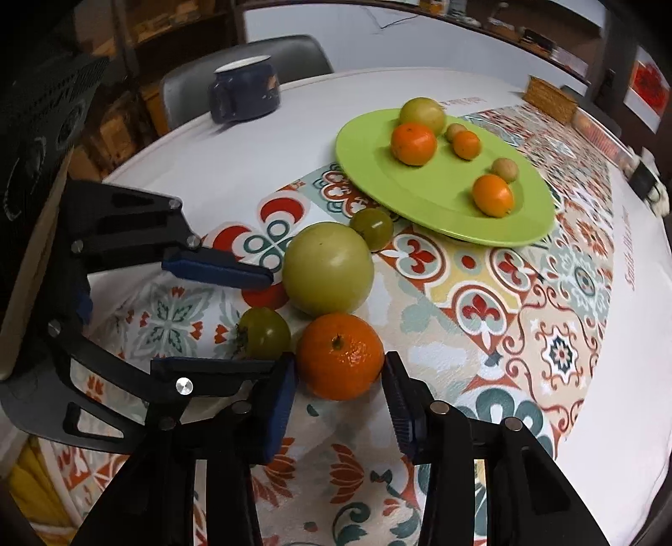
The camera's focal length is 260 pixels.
**Question:** For this image, is the camera closer to the surface at (330, 409) or not, when compared with the dark blue mug at pixel (244, 90)?
**Answer:** Yes.

**Question:** depth of the surface at (545, 243)
Measure in m. Use a full sentence.
**Answer:** Seen from the camera, the surface at (545, 243) lies at a depth of 0.174 m.

**Question:** I'm wondering how far the surface at (433, 277) is from the surface at (330, 177). Measure in m. Use a full sentence.
**Answer:** The surface at (433, 277) lies at a distance from the surface at (330, 177) of about 0.121 m.

**Question:** How much is the distance from the dark blue mug at pixel (244, 90) to the surface at (181, 147) (m)? Use a full sentence.
**Answer:** The dark blue mug at pixel (244, 90) and the surface at (181, 147) are 0.112 m apart.

**Question:** What is the Euclidean distance between the surface at (545, 243) and the surface at (233, 347) (m)? Use a full sentence.
**Answer:** distance from the surface at (545, 243) to the surface at (233, 347) is roughly 0.256 m

**Question:** What distance separates the surface at (181, 147) from the camera (m)? Use a full sentence.
**Answer:** The distance from the camera to the surface at (181, 147) is 0.261 m.

